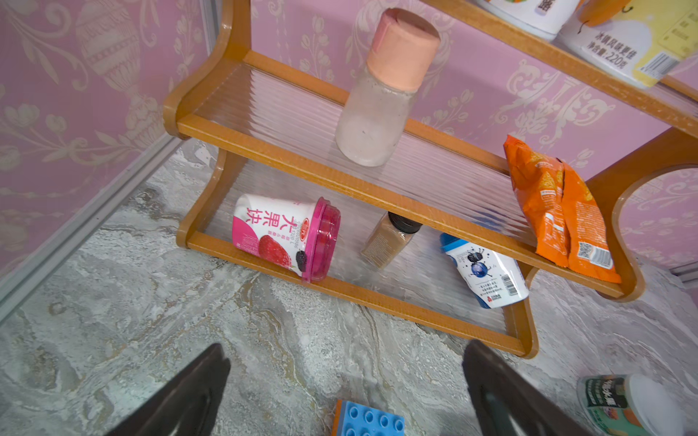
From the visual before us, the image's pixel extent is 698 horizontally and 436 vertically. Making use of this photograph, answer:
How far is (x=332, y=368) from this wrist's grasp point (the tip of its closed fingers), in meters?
0.228

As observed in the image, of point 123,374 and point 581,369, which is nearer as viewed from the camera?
point 123,374

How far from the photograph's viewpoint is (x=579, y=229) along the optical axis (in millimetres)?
267

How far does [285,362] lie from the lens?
27.8 cm

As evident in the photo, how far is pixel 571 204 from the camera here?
27.4 centimetres

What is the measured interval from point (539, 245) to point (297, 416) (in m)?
0.291

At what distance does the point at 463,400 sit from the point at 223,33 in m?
0.478

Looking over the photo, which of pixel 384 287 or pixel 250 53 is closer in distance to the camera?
pixel 250 53

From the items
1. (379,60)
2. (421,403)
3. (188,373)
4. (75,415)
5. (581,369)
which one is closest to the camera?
(188,373)

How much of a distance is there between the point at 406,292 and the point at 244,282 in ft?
0.742

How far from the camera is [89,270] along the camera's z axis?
0.269m

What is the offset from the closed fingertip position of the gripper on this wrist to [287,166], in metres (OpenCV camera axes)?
(-0.053, -0.090, 0.122)

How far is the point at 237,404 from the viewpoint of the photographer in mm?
248

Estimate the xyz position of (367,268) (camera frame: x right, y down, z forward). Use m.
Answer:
(0.031, 0.076, 0.366)

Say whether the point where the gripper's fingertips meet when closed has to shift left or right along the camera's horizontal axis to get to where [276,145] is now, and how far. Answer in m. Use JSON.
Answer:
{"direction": "left", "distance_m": 0.066}

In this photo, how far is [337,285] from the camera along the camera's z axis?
1.042 feet

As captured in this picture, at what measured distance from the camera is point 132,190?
33.4 centimetres

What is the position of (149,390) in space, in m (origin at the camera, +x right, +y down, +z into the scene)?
(-0.189, 0.158, 0.235)

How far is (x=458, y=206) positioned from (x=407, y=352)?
192mm

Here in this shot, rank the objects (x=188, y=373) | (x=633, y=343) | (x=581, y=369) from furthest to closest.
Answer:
(x=633, y=343) → (x=581, y=369) → (x=188, y=373)

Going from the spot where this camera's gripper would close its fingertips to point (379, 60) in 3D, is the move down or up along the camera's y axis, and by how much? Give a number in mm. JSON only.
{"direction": "up", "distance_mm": 160}

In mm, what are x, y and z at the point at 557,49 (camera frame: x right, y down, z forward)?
(132, -97, 153)

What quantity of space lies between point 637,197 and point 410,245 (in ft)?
1.687

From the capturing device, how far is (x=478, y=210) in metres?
0.273

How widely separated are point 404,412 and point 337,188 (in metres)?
0.260

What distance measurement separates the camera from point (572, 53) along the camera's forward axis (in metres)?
0.168

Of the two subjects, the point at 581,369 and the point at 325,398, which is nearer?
the point at 325,398
